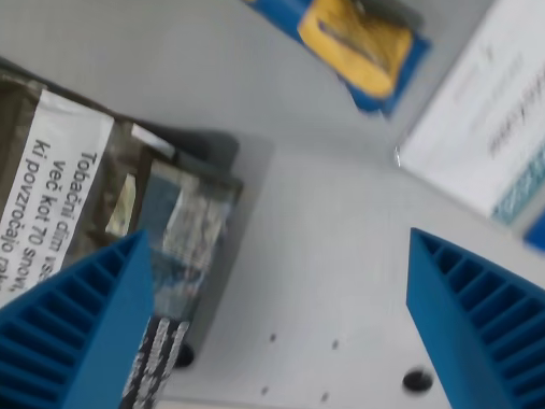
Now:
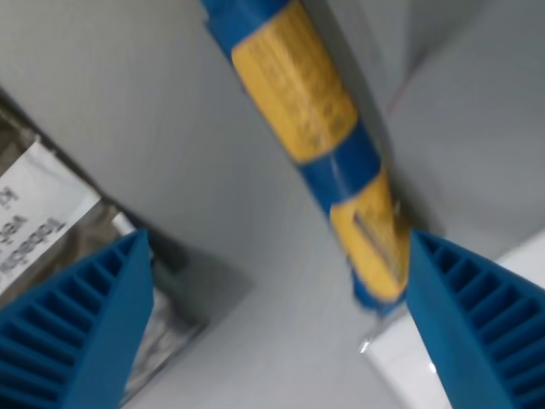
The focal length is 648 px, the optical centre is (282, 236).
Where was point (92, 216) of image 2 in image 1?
[115, 139]
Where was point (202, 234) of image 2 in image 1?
[210, 115]
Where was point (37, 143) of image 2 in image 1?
[44, 91]
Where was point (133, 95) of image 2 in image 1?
[100, 13]
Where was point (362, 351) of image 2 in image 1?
[399, 166]
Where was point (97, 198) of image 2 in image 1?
[111, 121]
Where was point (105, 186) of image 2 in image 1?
[113, 108]
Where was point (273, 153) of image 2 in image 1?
[236, 12]
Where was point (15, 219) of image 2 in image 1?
[55, 165]
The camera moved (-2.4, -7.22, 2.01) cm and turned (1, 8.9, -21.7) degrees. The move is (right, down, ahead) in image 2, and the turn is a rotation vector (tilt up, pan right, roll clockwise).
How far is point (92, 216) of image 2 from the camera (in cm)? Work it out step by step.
In image 1: (115, 139)
Lens distortion: small
Without the rotation = (115, 139) rotated by (-1, -8.9, 21.7) degrees = (55, 69)
Parallax in y = 69 - 216 = -147 px
Pixels from centre = 69 - 236 = -167 px
Depth = (focal length * move down - pixels from centre * move ahead) / parallax = (648 * (-7.22) - (-167) * 2.01) / (-147) = (-4678.56 - (-335.67)) / (-147) = -4342.89 / (-147) = 29.5 cm
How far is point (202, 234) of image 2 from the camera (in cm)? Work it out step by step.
In image 1: (210, 115)
Lens distortion: small
Without the rotation = (210, 115) rotated by (-1, -8.9, 21.7) degrees = (158, 86)
Parallax in y = 86 - 234 = -148 px
Pixels from centre = 86 - 236 = -150 px
Depth = (focal length * move down - pixels from centre * move ahead) / parallax = (648 * (-7.22) - (-150) * 2.01) / (-148) = (-4678.56 - (-301.5)) / (-148) = -4377.06 / (-148) = 29.6 cm
